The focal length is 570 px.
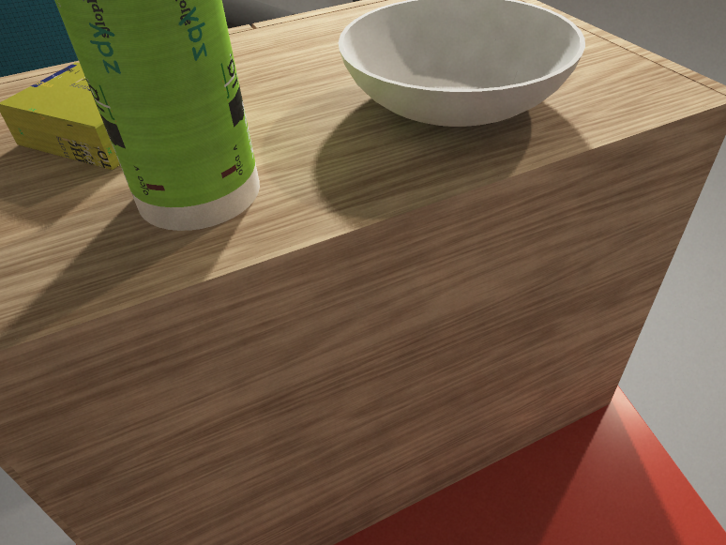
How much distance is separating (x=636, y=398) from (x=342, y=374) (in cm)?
138.1

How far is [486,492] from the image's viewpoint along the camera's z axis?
1.791 ft

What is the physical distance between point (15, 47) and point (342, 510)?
158.6 centimetres

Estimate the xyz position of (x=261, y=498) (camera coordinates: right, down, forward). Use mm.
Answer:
(-73, 163, 413)

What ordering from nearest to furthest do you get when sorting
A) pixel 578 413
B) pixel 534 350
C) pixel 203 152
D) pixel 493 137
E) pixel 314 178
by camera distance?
pixel 203 152, pixel 314 178, pixel 493 137, pixel 534 350, pixel 578 413

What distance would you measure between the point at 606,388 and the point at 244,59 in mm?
462

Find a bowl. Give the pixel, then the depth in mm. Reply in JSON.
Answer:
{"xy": [461, 57], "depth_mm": 416}

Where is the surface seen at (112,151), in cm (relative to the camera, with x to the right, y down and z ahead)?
(-14.8, -7.1, 34.0)

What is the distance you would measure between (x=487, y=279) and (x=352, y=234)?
117mm

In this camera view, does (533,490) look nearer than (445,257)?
No

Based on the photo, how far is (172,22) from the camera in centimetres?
23.3

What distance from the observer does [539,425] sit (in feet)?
1.839

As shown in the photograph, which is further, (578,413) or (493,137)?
(578,413)

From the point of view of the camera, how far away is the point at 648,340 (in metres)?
1.642

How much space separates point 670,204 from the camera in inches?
16.25

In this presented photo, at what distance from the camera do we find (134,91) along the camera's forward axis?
246mm

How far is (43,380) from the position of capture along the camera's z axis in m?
0.264

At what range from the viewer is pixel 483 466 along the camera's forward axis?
56.2 centimetres
